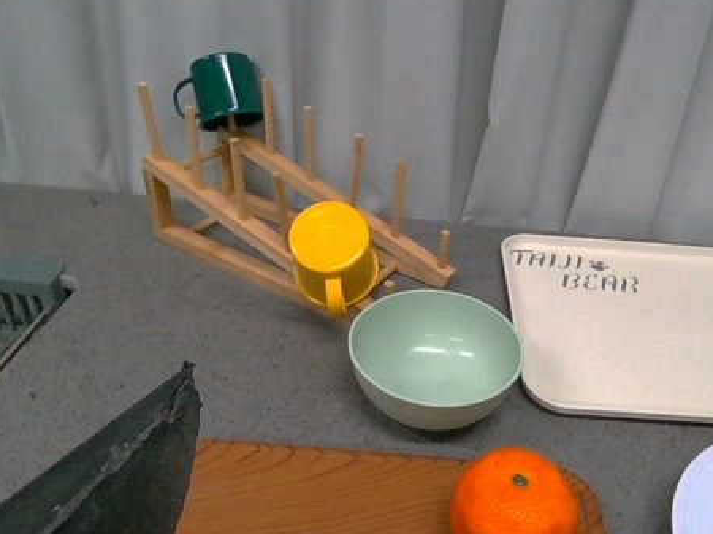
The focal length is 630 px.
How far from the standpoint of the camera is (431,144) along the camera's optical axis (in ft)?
2.345

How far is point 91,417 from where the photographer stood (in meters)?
0.493

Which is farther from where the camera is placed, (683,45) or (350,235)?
(683,45)

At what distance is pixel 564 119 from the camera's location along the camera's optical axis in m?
0.692

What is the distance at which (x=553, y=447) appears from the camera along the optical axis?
0.474m

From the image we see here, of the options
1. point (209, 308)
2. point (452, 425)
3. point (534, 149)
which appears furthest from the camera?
point (534, 149)

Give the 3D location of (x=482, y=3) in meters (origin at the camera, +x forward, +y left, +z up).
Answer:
(0.649, -0.131, 0.272)

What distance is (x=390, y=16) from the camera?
0.650 meters

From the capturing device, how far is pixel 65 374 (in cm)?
53.7

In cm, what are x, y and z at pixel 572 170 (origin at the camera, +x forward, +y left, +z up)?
(72.4, -25.3, 11.3)

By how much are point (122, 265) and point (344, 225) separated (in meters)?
0.276

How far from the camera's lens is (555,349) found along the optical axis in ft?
1.859

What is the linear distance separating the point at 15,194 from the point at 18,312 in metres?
0.231

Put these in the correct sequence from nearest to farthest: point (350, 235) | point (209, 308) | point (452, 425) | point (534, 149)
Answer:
point (452, 425) < point (350, 235) < point (209, 308) < point (534, 149)

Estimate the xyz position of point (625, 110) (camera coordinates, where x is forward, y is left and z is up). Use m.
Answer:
(0.656, -0.286, 0.167)

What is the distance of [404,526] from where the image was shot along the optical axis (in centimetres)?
40.3

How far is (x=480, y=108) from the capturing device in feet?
2.310

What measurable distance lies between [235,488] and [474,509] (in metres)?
0.167

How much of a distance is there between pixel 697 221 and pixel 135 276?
63.6 cm

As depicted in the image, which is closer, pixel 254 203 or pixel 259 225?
pixel 259 225

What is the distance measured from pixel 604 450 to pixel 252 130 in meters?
0.504

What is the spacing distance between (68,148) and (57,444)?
44.2 centimetres

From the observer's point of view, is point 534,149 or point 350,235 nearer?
point 350,235
